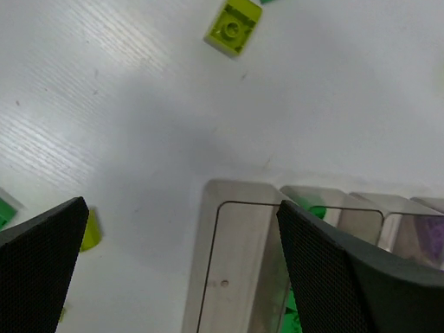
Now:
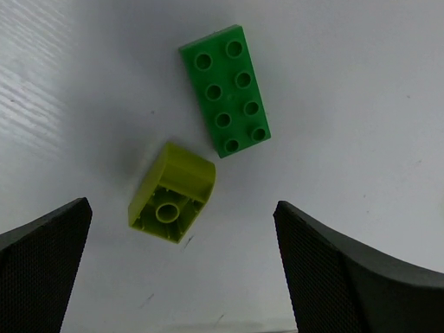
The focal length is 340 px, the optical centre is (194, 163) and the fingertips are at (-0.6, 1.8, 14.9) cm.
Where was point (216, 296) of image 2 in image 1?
[264, 136]
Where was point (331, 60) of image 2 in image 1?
out of view
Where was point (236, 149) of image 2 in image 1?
out of view
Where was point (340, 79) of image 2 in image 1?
out of view
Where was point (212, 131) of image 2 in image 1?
out of view
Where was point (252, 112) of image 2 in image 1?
out of view
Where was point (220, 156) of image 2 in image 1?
[264, 1]
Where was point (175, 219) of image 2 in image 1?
[237, 35]
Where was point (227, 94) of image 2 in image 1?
out of view
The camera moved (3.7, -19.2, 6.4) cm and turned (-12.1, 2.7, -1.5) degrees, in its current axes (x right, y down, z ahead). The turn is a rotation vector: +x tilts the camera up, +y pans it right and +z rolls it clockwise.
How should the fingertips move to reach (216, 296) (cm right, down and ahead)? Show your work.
Same point in image 1: (264, 136)
Lens distortion: small
With the camera's turn undone = (264, 136) rotated by (12.1, -2.7, 1.5) degrees = (251, 64)
Shift in y = 64 − 296 = -232 px
Pixels from centre = 64 − 163 = -99 px
Depth = (focal length × move down − pixels from centre × move ahead) ÷ shift = (340 × (-19.2) − (-99) × 6.4) ÷ (-232) = (-6528 − (-633.6)) ÷ (-232) = -5894.4 ÷ (-232) = 25.4 cm
Right of the camera = (x − centre x) × depth ÷ focal length = (216 − 194) × 25.4 ÷ 340 = 1.6 cm
Down from the camera = (y − centre y) × depth ÷ focal length = (296 − 163) × 25.4 ÷ 340 = 9.9 cm
Offset = (right, down, depth) − fingertips = (1.6, 9.9, 25.4) − (-0.6, 1.8, 14.9) = (2.2, 8.1, 10.5) cm
Between the fingers? no
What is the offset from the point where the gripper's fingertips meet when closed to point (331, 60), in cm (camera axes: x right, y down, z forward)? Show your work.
Same point in image 1: out of view, so can't triangulate
Depth ≈ 18.4 cm
Right of the camera ≈ 7.5 cm
Down from the camera ≈ -5.7 cm
Offset = (right, down, depth) − fingertips = (7.5, -5.7, 18.4) − (-0.6, 1.8, 14.9) = (8.1, -7.5, 3.5) cm
Between the fingers? no
